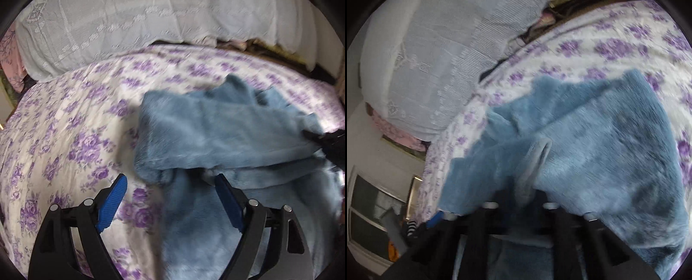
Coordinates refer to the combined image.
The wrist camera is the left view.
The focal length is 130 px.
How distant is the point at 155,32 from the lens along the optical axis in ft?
1.360

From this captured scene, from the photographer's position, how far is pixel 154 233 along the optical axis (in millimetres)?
107

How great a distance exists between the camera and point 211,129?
5.62 inches

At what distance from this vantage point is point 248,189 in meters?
0.114

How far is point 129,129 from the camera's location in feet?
0.629

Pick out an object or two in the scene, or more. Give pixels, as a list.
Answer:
- white lace cover (108,32)

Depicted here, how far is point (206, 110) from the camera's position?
6.45 inches

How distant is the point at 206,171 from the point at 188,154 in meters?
0.025

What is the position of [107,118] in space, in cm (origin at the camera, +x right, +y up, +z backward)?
(-10.2, 3.7, -19.3)

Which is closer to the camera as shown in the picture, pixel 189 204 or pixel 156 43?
pixel 189 204

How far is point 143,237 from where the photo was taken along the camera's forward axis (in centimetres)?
10.5

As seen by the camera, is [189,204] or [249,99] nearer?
[189,204]

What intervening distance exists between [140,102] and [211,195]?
0.201 m

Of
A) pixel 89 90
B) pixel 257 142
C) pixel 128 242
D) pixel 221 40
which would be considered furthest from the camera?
pixel 221 40

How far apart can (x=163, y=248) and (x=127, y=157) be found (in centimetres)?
11.6

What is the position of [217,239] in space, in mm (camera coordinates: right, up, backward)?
(41, -86, -89)

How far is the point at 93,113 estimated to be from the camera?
20.5cm

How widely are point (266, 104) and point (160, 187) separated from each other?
23.8 cm
